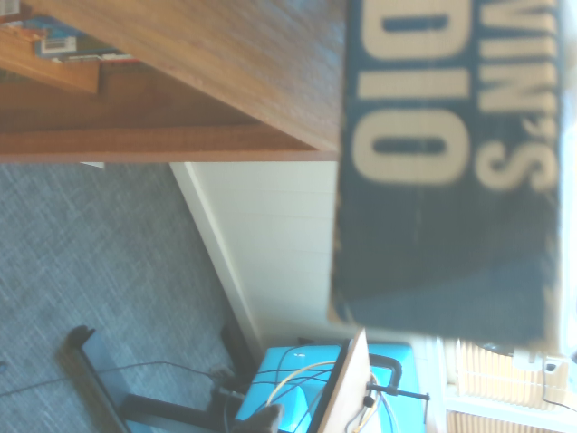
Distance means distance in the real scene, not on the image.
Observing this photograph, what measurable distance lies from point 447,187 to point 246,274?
196.3 centimetres

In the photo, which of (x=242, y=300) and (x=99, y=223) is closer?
(x=99, y=223)

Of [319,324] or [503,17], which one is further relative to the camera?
[319,324]

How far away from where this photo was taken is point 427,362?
204.5cm

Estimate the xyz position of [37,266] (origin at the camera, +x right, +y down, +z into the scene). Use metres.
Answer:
(-0.599, 0.120, 1.328)

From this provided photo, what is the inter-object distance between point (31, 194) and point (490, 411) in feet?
5.744

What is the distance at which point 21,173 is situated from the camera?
128.3cm

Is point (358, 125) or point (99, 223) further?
point (99, 223)

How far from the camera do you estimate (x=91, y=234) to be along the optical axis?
4.857 feet

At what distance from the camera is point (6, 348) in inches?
49.60

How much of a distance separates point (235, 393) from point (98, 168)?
38.75 inches

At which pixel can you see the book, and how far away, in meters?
(443, 181), 0.072 meters

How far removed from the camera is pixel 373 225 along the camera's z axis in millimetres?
74

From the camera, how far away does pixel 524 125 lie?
7.0 centimetres

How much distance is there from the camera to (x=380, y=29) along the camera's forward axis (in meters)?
0.077

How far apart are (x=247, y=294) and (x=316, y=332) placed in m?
0.293

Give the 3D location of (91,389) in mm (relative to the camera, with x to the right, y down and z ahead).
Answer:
(-528, 462, 1491)

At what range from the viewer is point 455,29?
7.4cm
